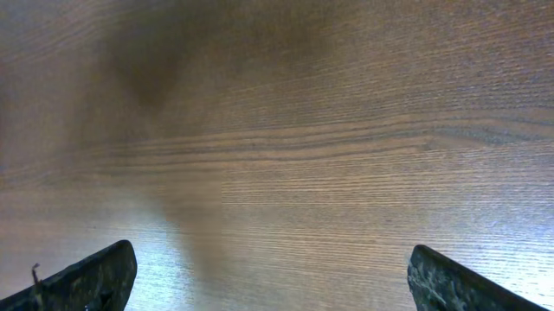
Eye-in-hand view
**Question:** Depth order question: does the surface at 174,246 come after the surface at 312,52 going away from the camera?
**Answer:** Yes.

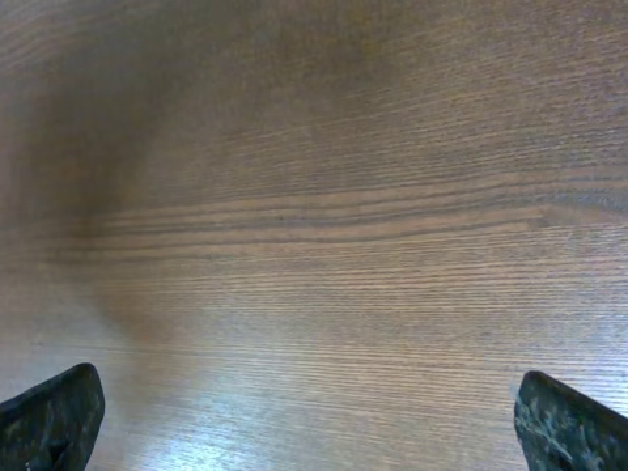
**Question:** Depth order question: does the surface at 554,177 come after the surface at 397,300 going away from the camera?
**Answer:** No.

